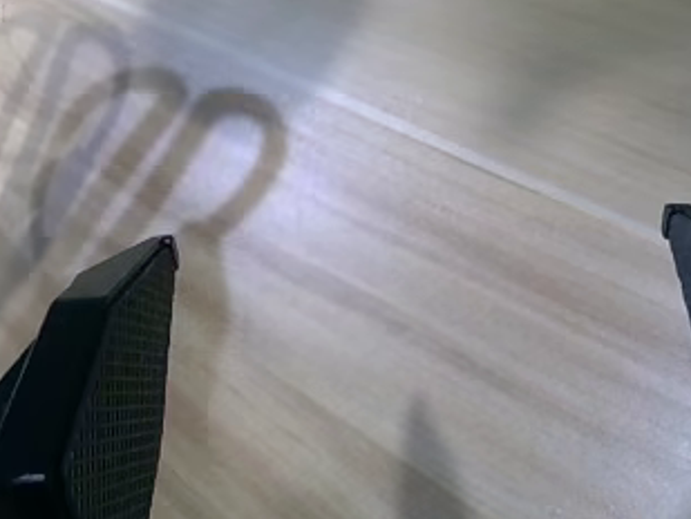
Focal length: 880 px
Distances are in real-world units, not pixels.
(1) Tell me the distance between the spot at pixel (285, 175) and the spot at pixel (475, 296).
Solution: Around 7.5 centimeters
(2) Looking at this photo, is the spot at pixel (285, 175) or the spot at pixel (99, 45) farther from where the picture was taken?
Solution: The spot at pixel (99, 45)
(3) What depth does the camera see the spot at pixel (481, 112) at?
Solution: Around 25.7 centimeters
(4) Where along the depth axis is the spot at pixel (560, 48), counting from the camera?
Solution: Around 25.2 centimeters
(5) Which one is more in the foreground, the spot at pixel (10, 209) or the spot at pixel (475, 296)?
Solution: The spot at pixel (475, 296)
